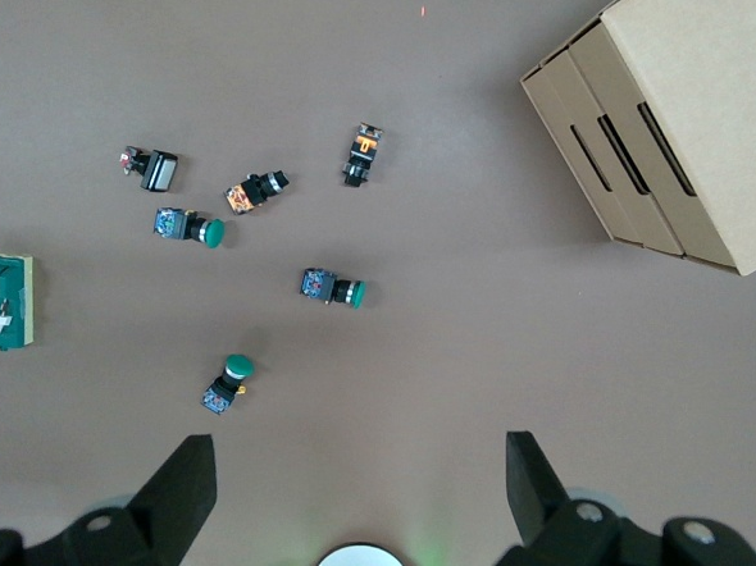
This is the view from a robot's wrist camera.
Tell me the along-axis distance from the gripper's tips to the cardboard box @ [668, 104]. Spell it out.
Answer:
twenty-four centimetres
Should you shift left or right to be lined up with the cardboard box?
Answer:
right
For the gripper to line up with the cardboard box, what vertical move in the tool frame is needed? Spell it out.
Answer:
sixteen centimetres up
